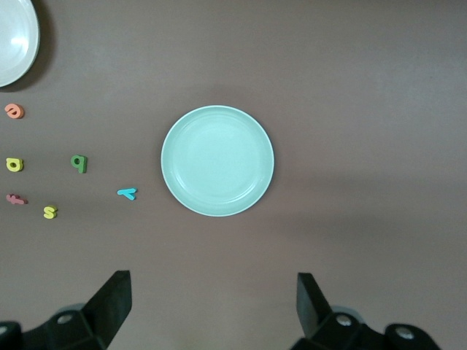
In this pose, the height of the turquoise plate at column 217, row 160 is 1 in.
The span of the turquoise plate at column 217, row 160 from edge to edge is 8 in.
